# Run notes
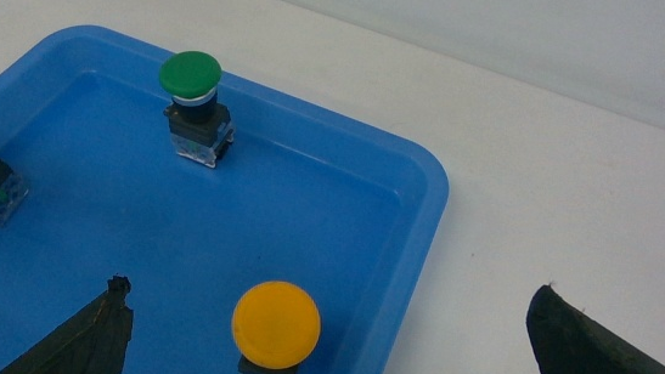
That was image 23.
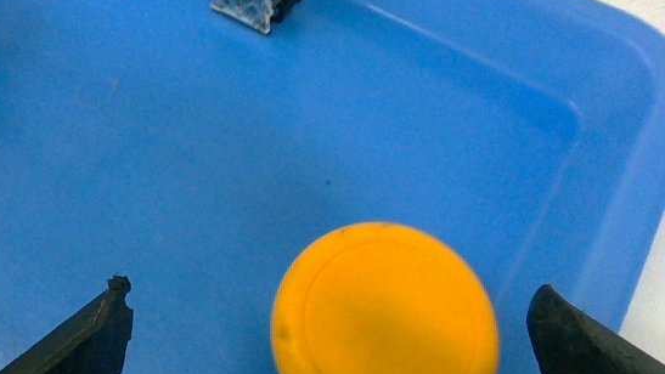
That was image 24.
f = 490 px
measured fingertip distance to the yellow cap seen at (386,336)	3 cm
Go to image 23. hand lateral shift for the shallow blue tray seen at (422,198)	right: 7 cm
